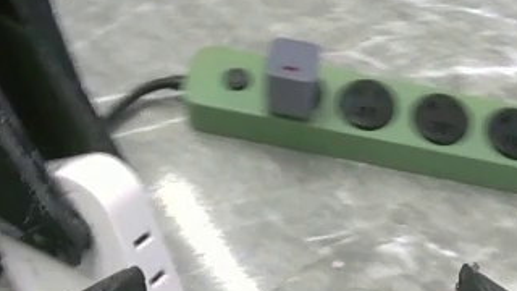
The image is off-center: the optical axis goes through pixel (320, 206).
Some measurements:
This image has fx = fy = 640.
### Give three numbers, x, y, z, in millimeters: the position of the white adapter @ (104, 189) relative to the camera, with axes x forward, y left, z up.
(176, 60, 5)

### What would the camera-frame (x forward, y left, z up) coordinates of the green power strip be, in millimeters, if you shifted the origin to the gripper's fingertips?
(229, -52, 67)

